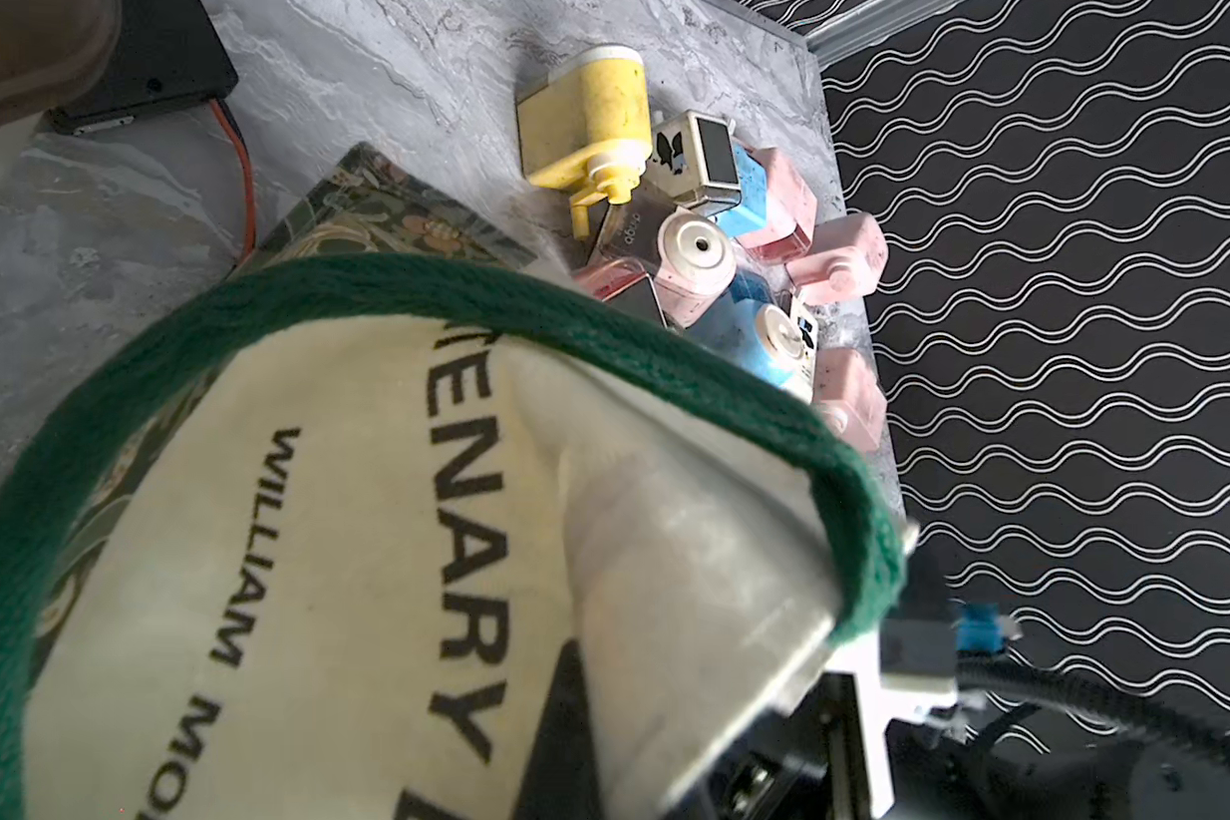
In a top-to-bottom list of what's in the photo, would the green strap near (784, 432) be placed ahead of the yellow sharpener near (585, 117)? -> No.
If the gripper ignored the item closer to the image's bottom edge, which of the yellow sharpener near (585, 117) or the green strap near (784, 432) would it pick? -> The yellow sharpener.
Is the green strap near (784, 432) the wrong answer to 'which is more to the right in this image, the green strap near (784, 432) or the yellow sharpener near (585, 117)?' -> No.
If I drag the green strap near (784, 432) straight away from the yellow sharpener near (585, 117), which way does it move in the image, right or left? -> Right.
